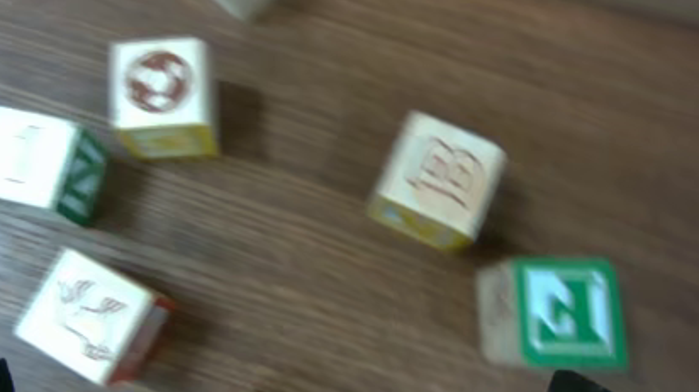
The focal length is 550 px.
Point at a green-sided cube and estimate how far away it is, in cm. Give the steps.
Location: (548, 297)
Edge pixels: (552, 258), (552, 367)
Apparent size = 367 − 258 = 109 px
Real size ≈ 3.0 cm
Depth = focal length × real size / apparent size = 550 × 3.0 / 109 = 15.1 cm
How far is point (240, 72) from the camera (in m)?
0.210
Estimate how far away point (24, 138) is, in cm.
17.2
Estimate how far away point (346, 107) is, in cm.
20.6
